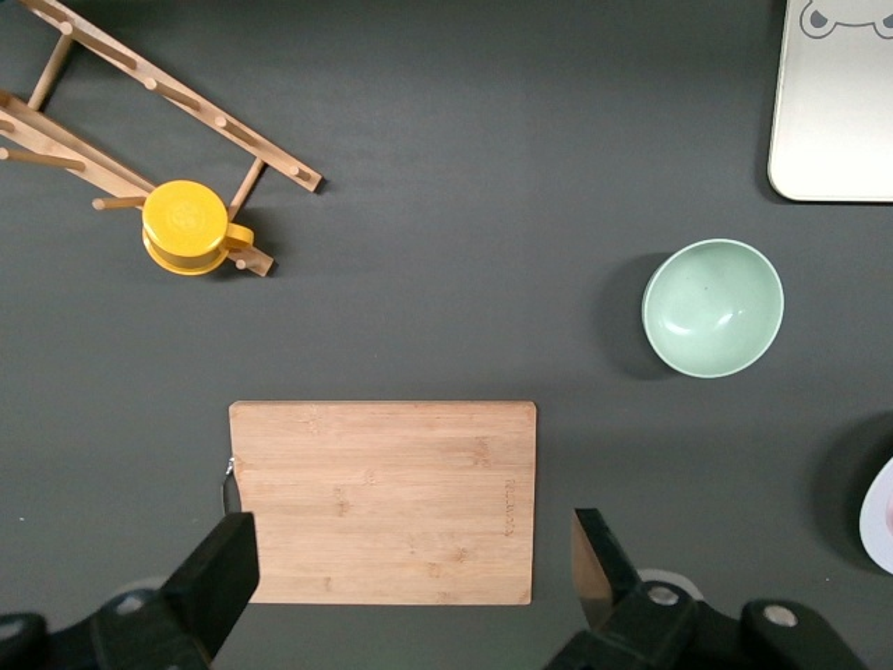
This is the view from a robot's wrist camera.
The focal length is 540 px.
1. For alignment with the board at pixel <384, 500>, what lateral step should the arm take? Roughly is fine. Tell me briefly.
Taken left-right from the claw, the board at pixel <384, 500> is located 6 centimeters left.
2. Tell me whether the jaws would still fall short of the board at pixel <384, 500> once pushed 20 centimeters along their axis.
Yes
